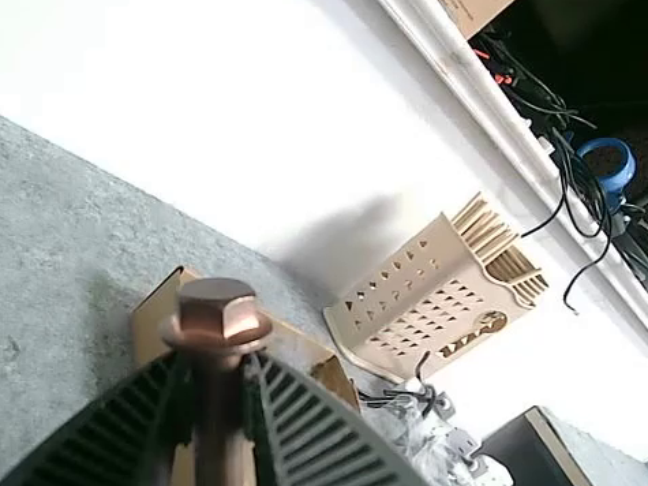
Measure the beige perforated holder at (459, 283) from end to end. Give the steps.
Real size ≈ 19.9 cm
Opposite edges: (357, 363), (517, 236)
Apparent size = √((517 - 357)² + (363 - 236)²) = 204 px
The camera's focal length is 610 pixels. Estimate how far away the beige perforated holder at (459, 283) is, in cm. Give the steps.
Distance = focal length × real size / apparent size = 610 × 19.9 / 204 = 59.5 cm
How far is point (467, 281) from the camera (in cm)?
56.4
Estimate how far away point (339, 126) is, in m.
0.552
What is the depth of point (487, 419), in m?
1.138
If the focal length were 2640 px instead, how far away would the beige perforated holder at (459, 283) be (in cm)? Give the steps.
Distance = focal length × real size / apparent size = 2640 × 19.9 / 204 = 257.5 cm
